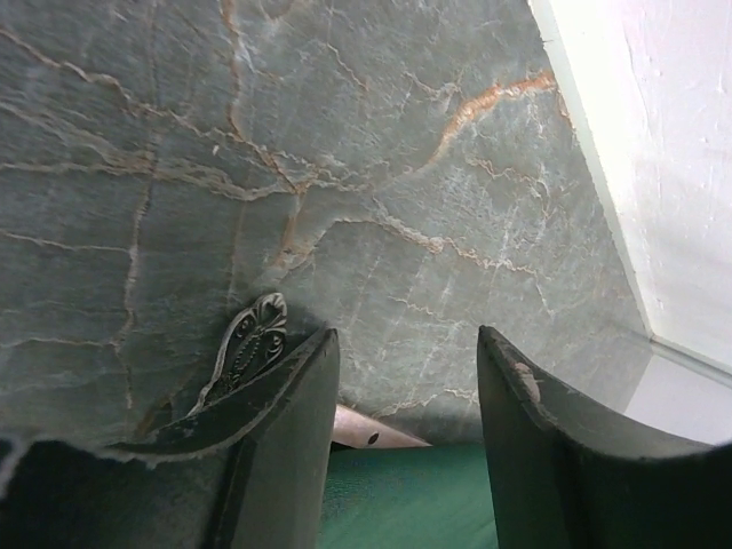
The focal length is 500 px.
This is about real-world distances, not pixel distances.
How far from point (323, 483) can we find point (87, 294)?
69 mm

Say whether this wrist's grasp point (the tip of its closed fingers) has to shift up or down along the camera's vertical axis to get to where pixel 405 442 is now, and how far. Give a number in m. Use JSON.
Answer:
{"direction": "down", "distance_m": 0.055}

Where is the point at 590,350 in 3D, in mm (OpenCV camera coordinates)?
(201, 68, 425)

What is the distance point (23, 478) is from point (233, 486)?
0.03 m

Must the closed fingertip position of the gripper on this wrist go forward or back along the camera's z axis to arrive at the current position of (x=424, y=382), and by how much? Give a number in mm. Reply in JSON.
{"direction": "forward", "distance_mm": 63}

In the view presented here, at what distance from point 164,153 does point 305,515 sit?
0.257ft

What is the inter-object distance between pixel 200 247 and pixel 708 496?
99 millimetres

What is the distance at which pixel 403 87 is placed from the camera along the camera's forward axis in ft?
0.44

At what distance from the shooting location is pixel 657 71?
0.20 m

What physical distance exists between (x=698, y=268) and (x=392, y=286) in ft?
1.21

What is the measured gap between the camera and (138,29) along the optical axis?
8.6cm

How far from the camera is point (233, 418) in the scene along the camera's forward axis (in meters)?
0.09

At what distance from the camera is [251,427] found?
0.263ft

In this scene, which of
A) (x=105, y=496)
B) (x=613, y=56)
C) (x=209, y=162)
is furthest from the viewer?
(x=613, y=56)

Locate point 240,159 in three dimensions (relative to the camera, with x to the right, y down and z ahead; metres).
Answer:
(-0.027, -0.025, 0.109)

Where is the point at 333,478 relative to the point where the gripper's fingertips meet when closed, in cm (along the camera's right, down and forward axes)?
(-2.2, 4.8, 1.5)

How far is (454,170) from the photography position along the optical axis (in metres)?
0.17

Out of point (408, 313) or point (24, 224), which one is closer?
point (24, 224)

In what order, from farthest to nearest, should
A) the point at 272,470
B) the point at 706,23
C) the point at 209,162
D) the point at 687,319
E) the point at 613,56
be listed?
the point at 687,319
the point at 613,56
the point at 706,23
the point at 209,162
the point at 272,470

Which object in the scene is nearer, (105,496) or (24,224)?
(105,496)

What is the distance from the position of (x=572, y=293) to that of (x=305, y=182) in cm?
24.9

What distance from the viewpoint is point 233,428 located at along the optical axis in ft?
0.26

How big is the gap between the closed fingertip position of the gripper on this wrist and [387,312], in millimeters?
24

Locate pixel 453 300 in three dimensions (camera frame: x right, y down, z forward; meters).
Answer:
(0.036, 0.011, 0.202)

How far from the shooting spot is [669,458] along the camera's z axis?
3.9 cm

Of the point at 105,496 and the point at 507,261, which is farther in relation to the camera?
the point at 507,261

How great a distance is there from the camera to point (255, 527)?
72 mm
